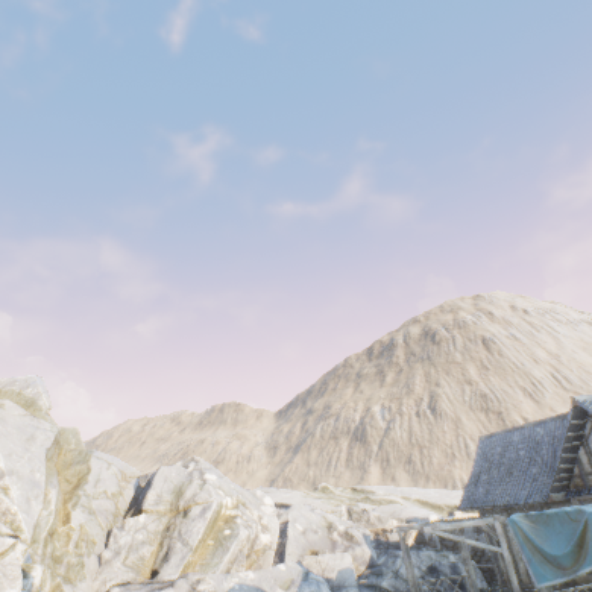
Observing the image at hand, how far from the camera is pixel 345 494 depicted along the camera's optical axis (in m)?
39.7

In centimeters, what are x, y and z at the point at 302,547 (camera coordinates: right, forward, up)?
(20, 2443, -1228)

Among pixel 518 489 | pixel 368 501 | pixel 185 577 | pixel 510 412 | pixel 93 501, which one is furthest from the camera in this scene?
pixel 510 412

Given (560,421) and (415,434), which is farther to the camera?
(415,434)

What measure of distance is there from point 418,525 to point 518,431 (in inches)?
260

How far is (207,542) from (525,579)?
42.7 feet

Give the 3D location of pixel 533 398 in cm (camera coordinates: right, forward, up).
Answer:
(3730, 8119, -1622)

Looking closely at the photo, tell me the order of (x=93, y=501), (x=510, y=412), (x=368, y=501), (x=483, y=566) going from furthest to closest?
(x=510, y=412) > (x=368, y=501) > (x=483, y=566) > (x=93, y=501)

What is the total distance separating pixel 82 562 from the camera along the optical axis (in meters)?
19.5

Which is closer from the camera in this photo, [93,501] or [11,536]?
[11,536]

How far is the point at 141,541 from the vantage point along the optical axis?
21341 mm

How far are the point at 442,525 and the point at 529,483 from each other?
4.01 m

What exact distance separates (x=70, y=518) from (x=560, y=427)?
21.2m

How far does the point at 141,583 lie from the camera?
19.1 metres

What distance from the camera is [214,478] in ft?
83.4

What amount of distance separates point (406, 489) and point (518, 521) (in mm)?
26083

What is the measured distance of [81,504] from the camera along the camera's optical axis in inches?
865

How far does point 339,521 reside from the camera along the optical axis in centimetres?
2791

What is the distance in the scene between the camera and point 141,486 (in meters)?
26.2

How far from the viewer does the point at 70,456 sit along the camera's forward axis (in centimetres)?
2495

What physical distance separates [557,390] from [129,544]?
257 feet

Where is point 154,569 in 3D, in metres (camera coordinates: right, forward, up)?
(-5.94, 20.12, -11.28)

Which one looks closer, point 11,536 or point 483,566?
point 11,536
